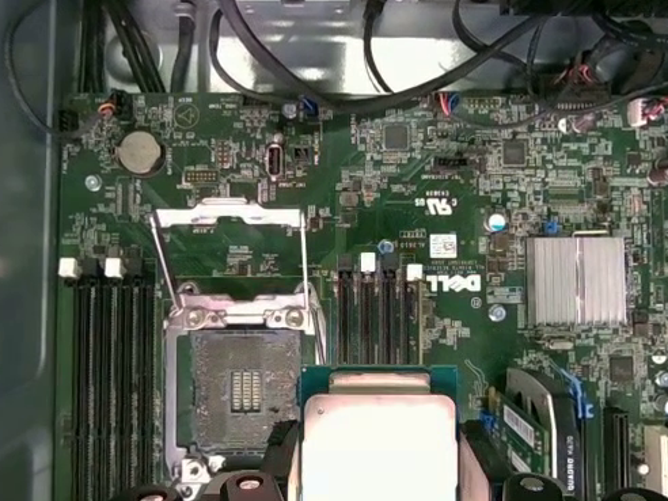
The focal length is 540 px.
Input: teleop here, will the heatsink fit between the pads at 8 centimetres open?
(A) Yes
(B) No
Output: A
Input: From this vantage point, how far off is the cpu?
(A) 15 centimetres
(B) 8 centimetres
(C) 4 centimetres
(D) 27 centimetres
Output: A
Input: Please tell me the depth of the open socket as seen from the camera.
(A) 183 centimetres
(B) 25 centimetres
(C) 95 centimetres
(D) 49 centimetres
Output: B
